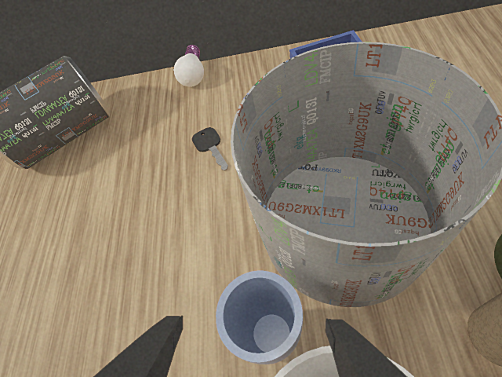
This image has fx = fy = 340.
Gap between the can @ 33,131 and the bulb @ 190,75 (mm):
82
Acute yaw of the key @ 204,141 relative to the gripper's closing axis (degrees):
60
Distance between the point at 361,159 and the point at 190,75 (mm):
207
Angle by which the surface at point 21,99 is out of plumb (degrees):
66
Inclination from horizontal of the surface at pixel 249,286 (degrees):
88
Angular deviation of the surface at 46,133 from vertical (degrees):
5
